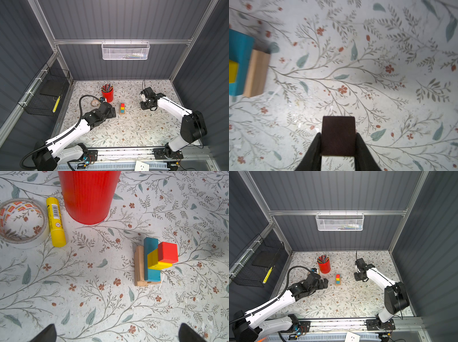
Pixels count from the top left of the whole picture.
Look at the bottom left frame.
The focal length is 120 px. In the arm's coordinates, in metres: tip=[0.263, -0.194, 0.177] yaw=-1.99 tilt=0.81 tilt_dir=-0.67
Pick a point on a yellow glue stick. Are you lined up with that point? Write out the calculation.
Yellow glue stick: pixel (56, 221)
Going straight down, the gripper lands at: (95, 314)
Offset right in the image ≈ -0.087 m
Offset up in the image ≈ 0.166 m
Image right, in the arm's axes = (cos(yaw), sin(yaw)) = (cos(-1.99), sin(-1.99)) = (-0.407, -0.913)
Image up, in the arm's axes = (-sin(yaw), cos(yaw)) = (0.913, -0.407)
Move = offset right × image right + offset up × image up = -0.087 × (-0.407, -0.913) + 0.166 × (0.913, -0.407) = (0.187, 0.012) m
New position = tip + move = (0.263, -0.194) + (0.187, 0.012) = (0.450, -0.182) m
Distance to move = √(0.187² + 0.012²) = 0.187 m
Lined up (within 0.02 m)? 0.187 ≥ 0.02, so no
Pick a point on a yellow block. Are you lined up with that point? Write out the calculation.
Yellow block: pixel (155, 260)
Going straight down, the gripper lands at: (95, 314)
Offset right in the image ≈ 0.099 m
Offset up in the image ≈ 0.089 m
Image right, in the arm's axes = (cos(yaw), sin(yaw)) = (cos(-1.99), sin(-1.99)) = (-0.407, -0.913)
Image up, in the arm's axes = (-sin(yaw), cos(yaw)) = (0.913, -0.407)
Move = offset right × image right + offset up × image up = 0.099 × (-0.407, -0.913) + 0.089 × (0.913, -0.407) = (0.041, -0.127) m
New position = tip + move = (0.263, -0.194) + (0.041, -0.127) = (0.304, -0.321) m
Distance to move = √(0.041² + (-0.127)²) = 0.133 m
Lined up (within 0.02 m)? 0.133 ≥ 0.02, so no
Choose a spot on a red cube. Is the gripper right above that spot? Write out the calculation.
Red cube: pixel (168, 252)
Going straight down, the gripper lands at: (95, 314)
Offset right in the image ≈ 0.109 m
Offset up in the image ≈ 0.095 m
Image right, in the arm's axes = (cos(yaw), sin(yaw)) = (cos(-1.99), sin(-1.99)) = (-0.407, -0.913)
Image up, in the arm's axes = (-sin(yaw), cos(yaw)) = (0.913, -0.407)
Move = offset right × image right + offset up × image up = 0.109 × (-0.407, -0.913) + 0.095 × (0.913, -0.407) = (0.042, -0.138) m
New position = tip + move = (0.263, -0.194) + (0.042, -0.138) = (0.305, -0.332) m
Distance to move = √(0.042² + (-0.138)²) = 0.144 m
Lined up (within 0.02 m)? 0.144 ≥ 0.02, so no
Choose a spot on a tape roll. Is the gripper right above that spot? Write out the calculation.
Tape roll: pixel (20, 223)
Going straight down, the gripper lands at: (95, 314)
Offset right in the image ≈ -0.159 m
Offset up in the image ≈ 0.169 m
Image right, in the arm's axes = (cos(yaw), sin(yaw)) = (cos(-1.99), sin(-1.99)) = (-0.407, -0.913)
Image up, in the arm's axes = (-sin(yaw), cos(yaw)) = (0.913, -0.407)
Move = offset right × image right + offset up × image up = -0.159 × (-0.407, -0.913) + 0.169 × (0.913, -0.407) = (0.219, 0.076) m
New position = tip + move = (0.263, -0.194) + (0.219, 0.076) = (0.482, -0.118) m
Distance to move = √(0.219² + 0.076²) = 0.232 m
Lined up (within 0.02 m)? 0.232 ≥ 0.02, so no
